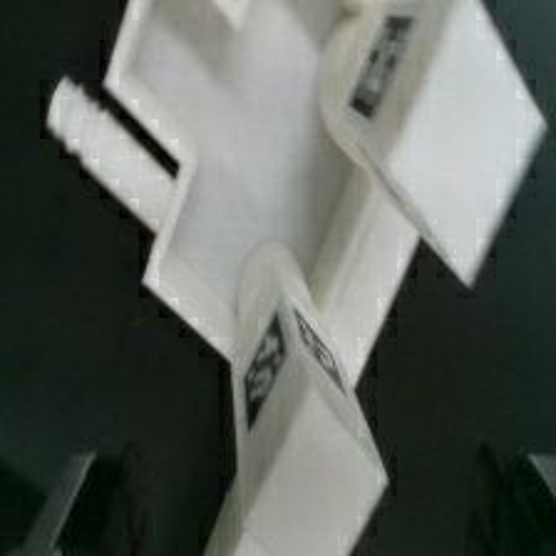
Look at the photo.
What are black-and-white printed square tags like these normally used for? Tags like these are normally used to help a camera identify an object and track its position.
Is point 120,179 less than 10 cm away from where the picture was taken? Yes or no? No
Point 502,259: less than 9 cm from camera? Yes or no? No
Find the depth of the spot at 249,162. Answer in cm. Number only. 17.7
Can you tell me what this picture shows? A blurry close-up shows a white, hollow-backed object with square-ended posts bearing black-and-white printed tags, lying against a dark surface with parts of a gripper at the lower corners.
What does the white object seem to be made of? It looks like smooth white plastic, possibly 3D printed.
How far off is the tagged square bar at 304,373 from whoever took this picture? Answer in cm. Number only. 10.9
